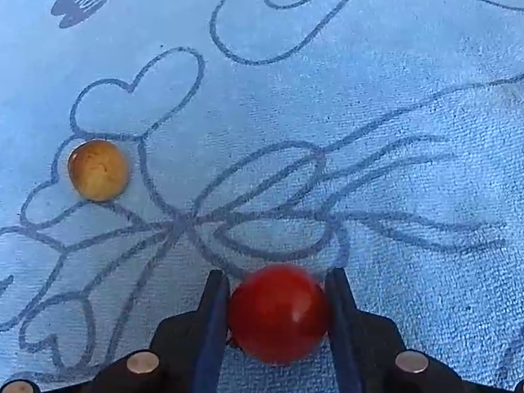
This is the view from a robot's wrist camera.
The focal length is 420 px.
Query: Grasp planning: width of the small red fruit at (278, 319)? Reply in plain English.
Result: Best guess: 2.8cm.
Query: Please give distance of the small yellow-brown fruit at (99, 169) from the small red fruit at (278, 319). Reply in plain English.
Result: Somewhere around 9.8cm.
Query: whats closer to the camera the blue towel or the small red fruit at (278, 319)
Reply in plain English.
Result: The nearer one is the small red fruit.
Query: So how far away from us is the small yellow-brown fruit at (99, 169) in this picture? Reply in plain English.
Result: It's roughly 16.0cm from the lens.
